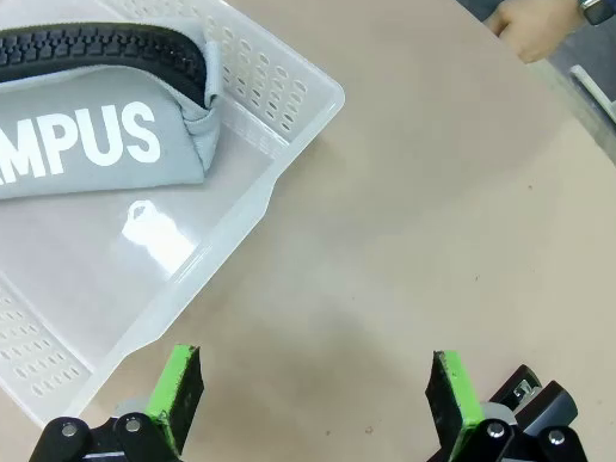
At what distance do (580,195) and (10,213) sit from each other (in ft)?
1.406

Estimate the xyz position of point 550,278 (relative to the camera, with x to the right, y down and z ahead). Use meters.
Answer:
(0.185, 0.037, 0.293)

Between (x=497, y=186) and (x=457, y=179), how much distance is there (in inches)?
1.33

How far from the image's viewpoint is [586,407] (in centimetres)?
28.5

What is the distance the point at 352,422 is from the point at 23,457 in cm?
22.4

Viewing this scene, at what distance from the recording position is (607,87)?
137.7cm

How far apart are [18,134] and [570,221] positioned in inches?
15.14

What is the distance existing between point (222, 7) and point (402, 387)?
0.819 ft

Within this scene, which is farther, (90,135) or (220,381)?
(220,381)

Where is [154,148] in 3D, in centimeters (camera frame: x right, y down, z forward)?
(-8.3, -4.5, 22.2)

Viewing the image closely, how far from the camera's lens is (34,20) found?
258 millimetres

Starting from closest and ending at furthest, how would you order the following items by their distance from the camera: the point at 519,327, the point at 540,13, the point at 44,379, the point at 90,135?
1. the point at 44,379
2. the point at 90,135
3. the point at 519,327
4. the point at 540,13

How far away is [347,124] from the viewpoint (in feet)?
0.931

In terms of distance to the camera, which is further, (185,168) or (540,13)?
(540,13)

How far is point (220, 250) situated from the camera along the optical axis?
18.6 centimetres

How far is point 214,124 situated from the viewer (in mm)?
222

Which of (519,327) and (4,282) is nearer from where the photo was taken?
(4,282)

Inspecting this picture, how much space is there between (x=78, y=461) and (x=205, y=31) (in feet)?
0.737

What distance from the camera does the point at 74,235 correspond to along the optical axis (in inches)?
9.56

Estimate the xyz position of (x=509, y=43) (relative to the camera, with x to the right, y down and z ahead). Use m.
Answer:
(0.196, -0.179, 0.361)

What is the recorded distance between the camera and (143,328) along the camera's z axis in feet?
0.574

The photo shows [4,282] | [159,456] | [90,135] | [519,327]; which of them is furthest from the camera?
[519,327]

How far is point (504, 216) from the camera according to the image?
293mm
